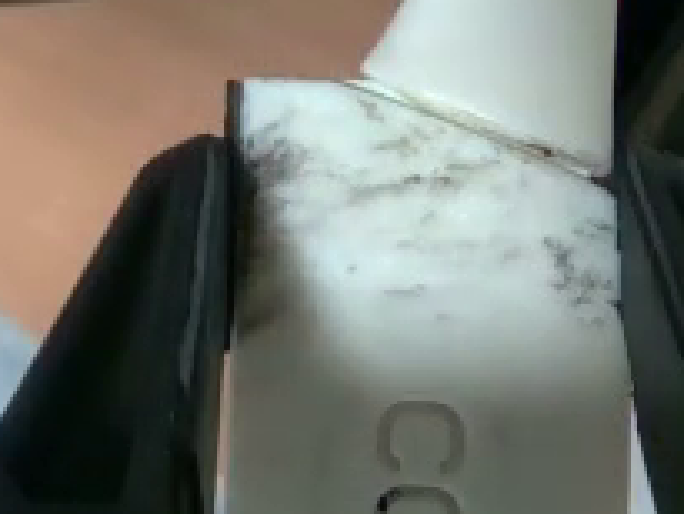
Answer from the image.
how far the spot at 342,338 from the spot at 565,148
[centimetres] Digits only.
3.4

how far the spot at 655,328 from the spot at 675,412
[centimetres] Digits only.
1.2

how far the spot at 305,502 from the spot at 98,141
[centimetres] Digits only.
43.7

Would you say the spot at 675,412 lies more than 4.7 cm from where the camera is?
Yep.

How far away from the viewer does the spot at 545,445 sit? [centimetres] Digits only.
12.3

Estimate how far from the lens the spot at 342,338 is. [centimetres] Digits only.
12.4

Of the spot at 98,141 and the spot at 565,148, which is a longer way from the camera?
spot at 98,141

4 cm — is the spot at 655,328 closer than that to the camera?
Nope.

